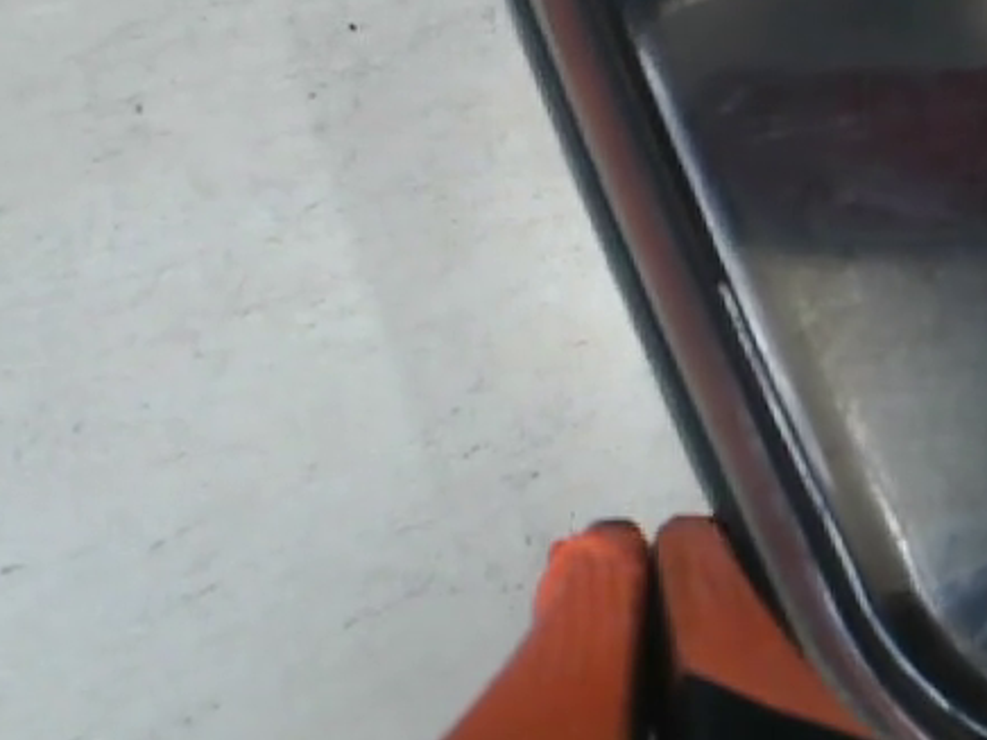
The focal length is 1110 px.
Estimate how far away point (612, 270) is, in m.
0.194
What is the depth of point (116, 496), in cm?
17.7
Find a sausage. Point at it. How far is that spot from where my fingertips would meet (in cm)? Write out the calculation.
Where the fingertips would meet: pixel (653, 606), depth ≈ 12.0 cm
Sausage: pixel (947, 134), depth ≈ 18.4 cm
Ahead = object depth - fingertip depth = 18.4 - 12.0 = 6.4 cm
Right of the fingertips ≈ 4.9 cm
Down from the fingertips ≈ -6.1 cm
Straight-line distance = sqrt(ahead^2 + right^2 + down^2) = sqrt(6.4^2 + 4.9^2 + (-6.1)^2) = 10.1 cm
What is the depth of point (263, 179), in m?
0.188
